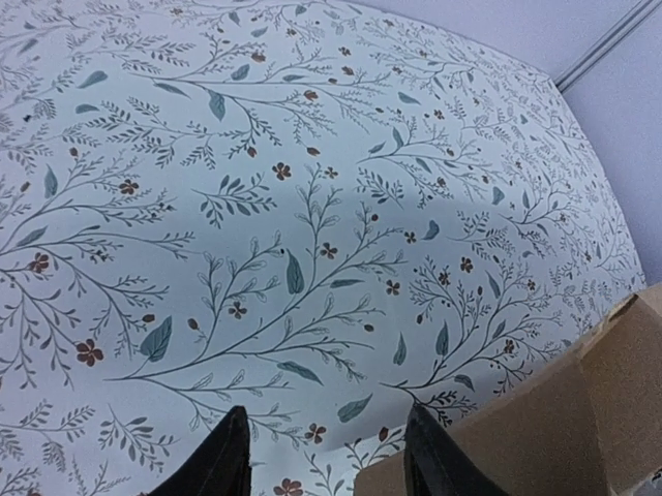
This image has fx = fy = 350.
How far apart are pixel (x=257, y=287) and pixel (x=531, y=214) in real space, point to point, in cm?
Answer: ~36.1 cm
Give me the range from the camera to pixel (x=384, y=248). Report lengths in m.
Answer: I'd estimate 0.303 m.
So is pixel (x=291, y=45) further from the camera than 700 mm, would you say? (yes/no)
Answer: No.
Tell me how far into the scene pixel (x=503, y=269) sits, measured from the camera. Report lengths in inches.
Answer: I'd say 13.8 in.
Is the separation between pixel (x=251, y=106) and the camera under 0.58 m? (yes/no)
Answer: Yes.
